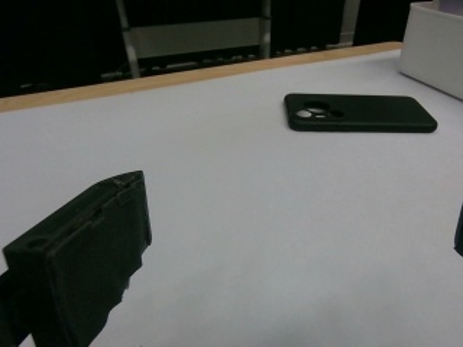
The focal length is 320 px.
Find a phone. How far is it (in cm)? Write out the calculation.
Position in the image: (319, 112)
Edge pixels: (286, 111), (428, 114)
Size in the image = sqrt((428 - 286)^2 + (114 - 111)^2) = 142 px
Physical size: about 16.1 cm
Distance from the camera = focal length * physical size / size in the image = 320 * 16.1 / 142 = 36.3 cm
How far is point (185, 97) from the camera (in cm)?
38.1
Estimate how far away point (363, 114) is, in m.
0.34
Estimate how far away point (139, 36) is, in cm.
154.3
